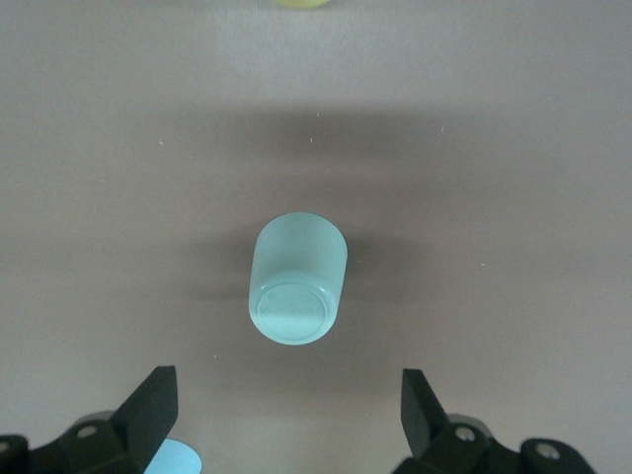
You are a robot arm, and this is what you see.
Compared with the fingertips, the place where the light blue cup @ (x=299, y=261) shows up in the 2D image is higher.
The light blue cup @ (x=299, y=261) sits 0.246 m from the camera.
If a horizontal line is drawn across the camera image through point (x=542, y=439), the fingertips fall above it.
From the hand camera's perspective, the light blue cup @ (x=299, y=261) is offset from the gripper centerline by 0.035 m up.
